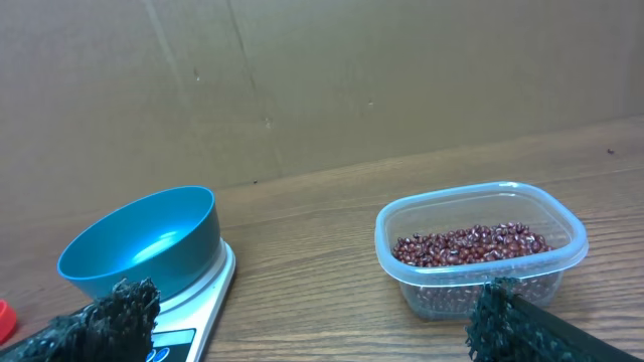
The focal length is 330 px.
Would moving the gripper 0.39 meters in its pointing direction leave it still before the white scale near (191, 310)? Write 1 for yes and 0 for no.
0
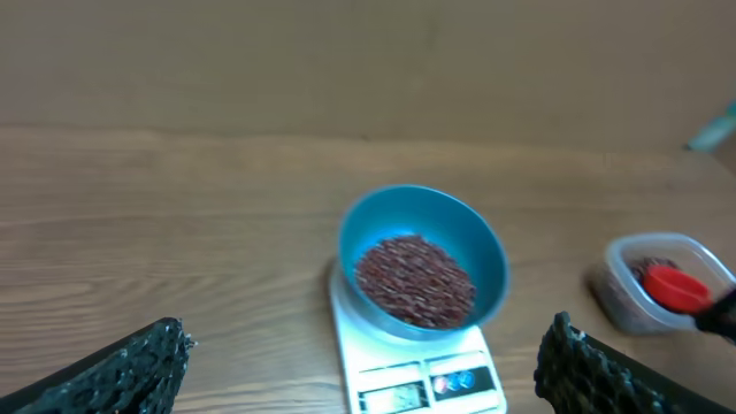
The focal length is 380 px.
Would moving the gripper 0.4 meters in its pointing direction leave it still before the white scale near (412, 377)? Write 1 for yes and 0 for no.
0
